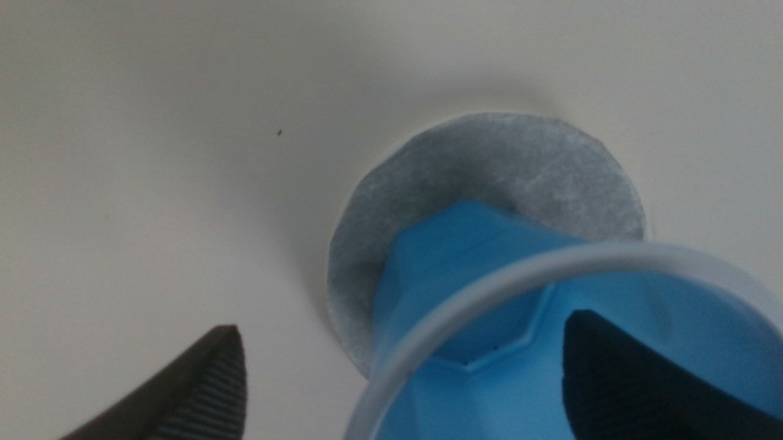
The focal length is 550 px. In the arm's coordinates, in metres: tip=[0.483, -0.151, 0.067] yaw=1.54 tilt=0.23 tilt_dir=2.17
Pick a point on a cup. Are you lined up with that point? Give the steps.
Cup: pixel (514, 304)
Where the gripper would land: (383, 309)
Gap right in the image ≈ 0.035 m
Gap up in the image ≈ -0.001 m
Image right, in the arm's axes = (cos(yaw), sin(yaw)) = (cos(1.54), sin(1.54)) = (0.031, 1.000)
Image up, in the arm's axes = (-sin(yaw), cos(yaw)) = (-1.000, 0.031)
Move = gap right × image right + gap up × image up = 0.035 × (0.031, 1.000) + (-0.001) × (-1.000, 0.031) = (0.002, 0.035) m
New position = tip + move = (0.483, -0.151) + (0.002, 0.035) = (0.485, -0.116) m
Length of the move = √(0.002² + 0.035²) = 0.035 m
Lined up (within 0.02 m)? 0.035 ≥ 0.02, so no
